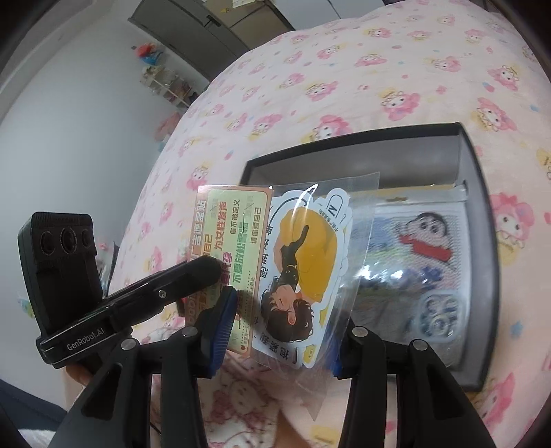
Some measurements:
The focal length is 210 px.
Q1. How much distance separates the camera from pixel (167, 77)? Tell me briefly.
A1. Close to 67.7 inches.

Q2. Which is closer to the camera if you compare pixel (350, 234) and pixel (321, 79)? Tell me briefly.
A2. It's pixel (350, 234).

Q3. Tell me if pixel (215, 101) is nearer to the camera than 10 inches. Answer yes or no.
A3. No.

Q4. What's the z-distance of pixel (374, 345) from the camera? Tell me briefly.
A4. 2.5 inches.

